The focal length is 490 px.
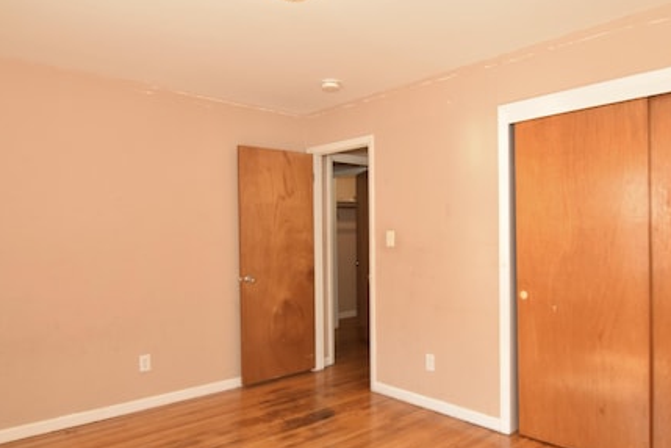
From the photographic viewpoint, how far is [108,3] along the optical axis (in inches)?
98.7

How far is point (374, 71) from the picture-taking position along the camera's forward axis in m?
3.45

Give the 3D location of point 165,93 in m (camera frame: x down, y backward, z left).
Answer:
(-1.00, -3.90, 1.31)

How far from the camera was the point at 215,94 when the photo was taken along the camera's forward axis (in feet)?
13.3

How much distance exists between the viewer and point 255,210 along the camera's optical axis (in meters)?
4.29

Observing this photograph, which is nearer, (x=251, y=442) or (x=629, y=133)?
(x=629, y=133)

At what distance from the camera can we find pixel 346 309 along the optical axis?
730 cm

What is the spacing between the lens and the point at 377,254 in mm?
3977

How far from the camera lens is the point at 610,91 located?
2.62 metres

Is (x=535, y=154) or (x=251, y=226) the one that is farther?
(x=251, y=226)

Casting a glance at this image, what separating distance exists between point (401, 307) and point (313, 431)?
1146mm

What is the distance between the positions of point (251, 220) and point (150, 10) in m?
2.00

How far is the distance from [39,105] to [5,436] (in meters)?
2.15

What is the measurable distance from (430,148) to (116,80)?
234cm

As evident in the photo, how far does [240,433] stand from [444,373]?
1.47 meters

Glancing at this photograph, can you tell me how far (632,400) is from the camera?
252 centimetres

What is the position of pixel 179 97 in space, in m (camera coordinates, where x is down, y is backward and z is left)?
(-0.99, -3.97, 1.23)

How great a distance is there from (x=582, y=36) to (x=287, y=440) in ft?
9.78

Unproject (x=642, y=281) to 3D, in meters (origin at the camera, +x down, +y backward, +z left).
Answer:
(0.31, -2.51, -1.64)

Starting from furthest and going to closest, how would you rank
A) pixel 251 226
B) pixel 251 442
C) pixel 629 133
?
1. pixel 251 226
2. pixel 251 442
3. pixel 629 133

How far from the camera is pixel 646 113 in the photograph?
2519mm

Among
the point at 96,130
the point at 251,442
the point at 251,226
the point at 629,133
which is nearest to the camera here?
the point at 629,133
